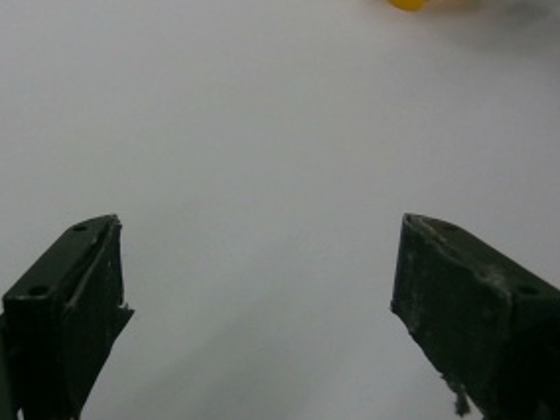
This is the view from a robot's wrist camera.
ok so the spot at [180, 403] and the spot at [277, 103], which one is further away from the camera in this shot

The spot at [277, 103]

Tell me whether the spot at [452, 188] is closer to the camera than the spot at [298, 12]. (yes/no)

Yes

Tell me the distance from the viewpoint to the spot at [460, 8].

About 15.6 in

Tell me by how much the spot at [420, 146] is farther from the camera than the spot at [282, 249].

About 2.5 in

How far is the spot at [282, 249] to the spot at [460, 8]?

About 12.6 in

